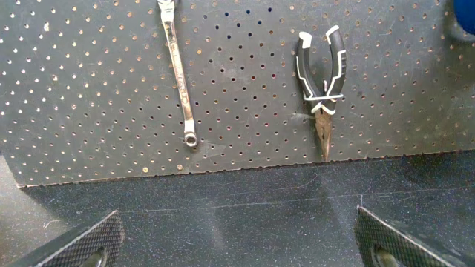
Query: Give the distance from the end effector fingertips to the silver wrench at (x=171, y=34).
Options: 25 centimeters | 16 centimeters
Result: 25 centimeters
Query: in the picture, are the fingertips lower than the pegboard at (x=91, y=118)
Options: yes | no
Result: yes
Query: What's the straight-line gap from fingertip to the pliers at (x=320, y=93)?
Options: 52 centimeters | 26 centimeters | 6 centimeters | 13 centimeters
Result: 26 centimeters
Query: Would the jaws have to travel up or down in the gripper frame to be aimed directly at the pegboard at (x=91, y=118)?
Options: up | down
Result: down
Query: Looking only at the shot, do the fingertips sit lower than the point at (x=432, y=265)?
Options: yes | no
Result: no
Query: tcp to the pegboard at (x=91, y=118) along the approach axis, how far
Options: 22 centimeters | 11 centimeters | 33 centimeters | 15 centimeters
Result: 22 centimeters
